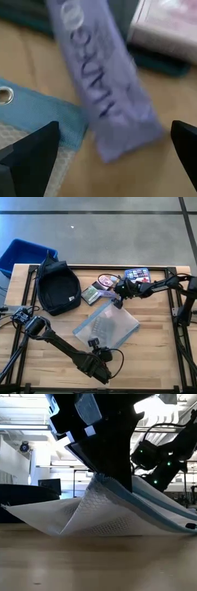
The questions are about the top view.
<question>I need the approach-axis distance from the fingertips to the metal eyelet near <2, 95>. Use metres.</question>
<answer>around 0.009 m</answer>
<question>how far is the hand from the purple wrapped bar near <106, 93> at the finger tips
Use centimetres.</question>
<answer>around 2.9 cm</answer>
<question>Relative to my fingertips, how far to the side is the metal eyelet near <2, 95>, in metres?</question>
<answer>0.073 m left</answer>
